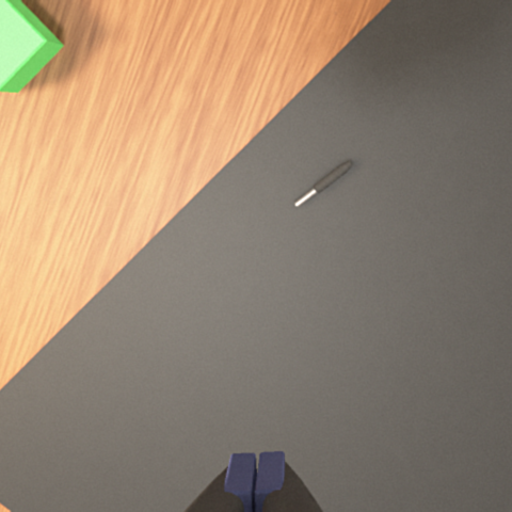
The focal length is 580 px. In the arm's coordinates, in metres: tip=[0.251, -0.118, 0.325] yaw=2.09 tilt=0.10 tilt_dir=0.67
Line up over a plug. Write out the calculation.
Plug: pixel (325, 181)
Going straight down, the gripper lands at: (275, 222)
Offset right in the image ≈ 0.037 m
Offset up in the image ≈ 0.028 m
Image right, in the arm's axes = (cos(yaw), sin(yaw)) = (cos(2.09), sin(2.09)) = (-0.496, 0.868)
Image up, in the arm's axes = (-sin(yaw), cos(yaw)) = (-0.868, -0.496)
Move = offset right * image right + offset up * image up = 0.037 * (-0.496, 0.868) + 0.028 * (-0.868, -0.496) = (-0.043, 0.018) m
Target = tip + move = (0.251, -0.118) + (-0.043, 0.018) = (0.208, -0.100) m
Length of the move = sqrt((-0.043)^2 + 0.018^2) = 0.047 m
Already lined up (within 0.02 m)? 0.047 >= 0.02, so no
